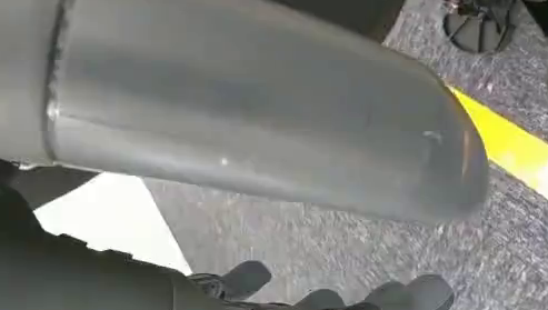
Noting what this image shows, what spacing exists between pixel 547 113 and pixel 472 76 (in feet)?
0.259

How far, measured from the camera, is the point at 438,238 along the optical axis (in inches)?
19.03

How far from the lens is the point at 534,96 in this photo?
0.387 m

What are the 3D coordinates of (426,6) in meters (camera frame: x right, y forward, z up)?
(0.151, 0.468, 0.148)

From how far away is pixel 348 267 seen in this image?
60.8cm

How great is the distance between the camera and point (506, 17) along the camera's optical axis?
391 millimetres

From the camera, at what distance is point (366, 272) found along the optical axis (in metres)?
0.579

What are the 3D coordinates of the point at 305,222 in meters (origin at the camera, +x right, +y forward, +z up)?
(0.045, 0.676, -0.096)

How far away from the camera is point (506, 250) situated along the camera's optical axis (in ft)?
1.366

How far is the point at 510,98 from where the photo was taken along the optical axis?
405 mm

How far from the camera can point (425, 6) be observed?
46.9 centimetres

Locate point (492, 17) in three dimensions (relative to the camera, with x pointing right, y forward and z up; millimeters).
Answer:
(186, 396, 117)

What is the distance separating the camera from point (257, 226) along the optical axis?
0.792 metres
